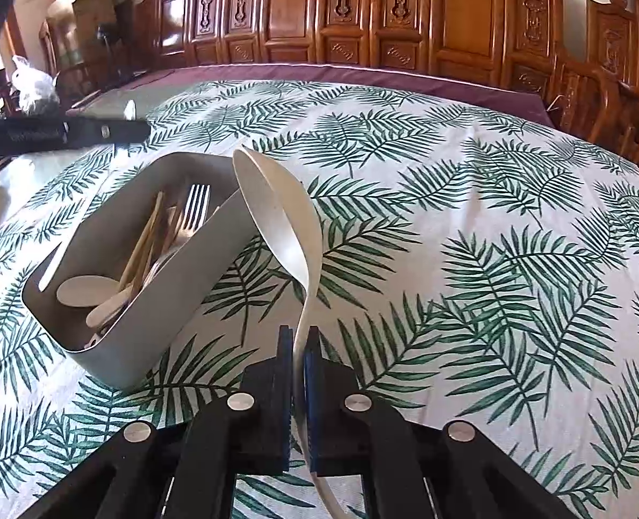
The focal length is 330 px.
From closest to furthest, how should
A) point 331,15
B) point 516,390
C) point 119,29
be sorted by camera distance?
point 516,390 → point 331,15 → point 119,29

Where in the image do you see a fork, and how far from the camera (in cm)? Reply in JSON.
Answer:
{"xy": [195, 208], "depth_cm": 26.3}

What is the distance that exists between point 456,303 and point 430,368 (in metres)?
0.056

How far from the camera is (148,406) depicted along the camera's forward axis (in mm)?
177

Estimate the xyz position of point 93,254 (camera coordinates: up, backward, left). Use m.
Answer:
(0.004, -0.243, 0.199)

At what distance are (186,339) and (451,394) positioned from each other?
7.03 inches

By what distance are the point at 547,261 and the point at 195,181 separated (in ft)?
1.128

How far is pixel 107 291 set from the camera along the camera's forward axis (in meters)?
0.231

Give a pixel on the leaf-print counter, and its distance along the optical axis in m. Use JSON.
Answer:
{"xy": [461, 269], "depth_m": 0.244}

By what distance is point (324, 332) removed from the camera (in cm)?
21.4

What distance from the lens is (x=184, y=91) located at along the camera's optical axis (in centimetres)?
65.0

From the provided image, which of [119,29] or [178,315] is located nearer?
[178,315]

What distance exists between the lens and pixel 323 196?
31.7cm

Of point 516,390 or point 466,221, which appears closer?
point 516,390

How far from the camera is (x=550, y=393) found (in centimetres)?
16.7

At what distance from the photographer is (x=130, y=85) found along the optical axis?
1293 mm

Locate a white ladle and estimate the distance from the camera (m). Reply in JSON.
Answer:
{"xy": [281, 221], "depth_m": 0.132}

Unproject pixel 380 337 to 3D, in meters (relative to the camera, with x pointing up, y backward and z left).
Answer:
(-0.051, -0.210, -0.040)

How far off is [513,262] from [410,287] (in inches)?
3.89

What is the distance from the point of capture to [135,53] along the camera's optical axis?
1449mm
